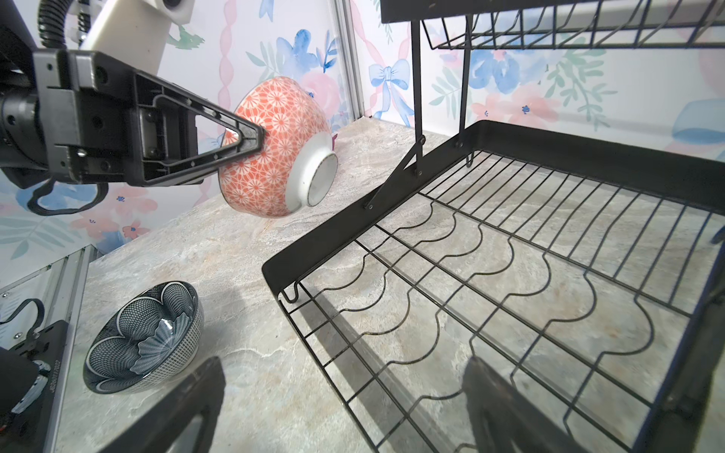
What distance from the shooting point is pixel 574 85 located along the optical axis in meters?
0.375

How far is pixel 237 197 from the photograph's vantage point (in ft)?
0.653

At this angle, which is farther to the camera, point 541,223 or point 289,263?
point 541,223

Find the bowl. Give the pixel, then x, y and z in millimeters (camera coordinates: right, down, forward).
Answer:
(274,156), at (-51, -47, 182)

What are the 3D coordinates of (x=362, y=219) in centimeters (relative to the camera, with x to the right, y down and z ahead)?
(2.1, -0.9, 34.4)

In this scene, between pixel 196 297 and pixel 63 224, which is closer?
pixel 196 297

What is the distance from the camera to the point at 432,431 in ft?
0.673

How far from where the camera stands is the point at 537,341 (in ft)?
0.760

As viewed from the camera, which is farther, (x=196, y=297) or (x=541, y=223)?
(x=541, y=223)

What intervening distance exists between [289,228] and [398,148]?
295 mm

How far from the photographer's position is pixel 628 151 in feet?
0.945

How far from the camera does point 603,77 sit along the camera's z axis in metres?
0.348

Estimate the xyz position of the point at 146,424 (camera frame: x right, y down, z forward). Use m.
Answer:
(-0.047, 0.043, 0.059)

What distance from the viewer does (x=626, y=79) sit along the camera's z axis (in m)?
0.333

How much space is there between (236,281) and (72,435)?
0.211m

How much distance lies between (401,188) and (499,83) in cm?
28.3

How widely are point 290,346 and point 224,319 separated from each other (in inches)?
4.21

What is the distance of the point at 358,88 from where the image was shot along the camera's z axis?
2.392 ft
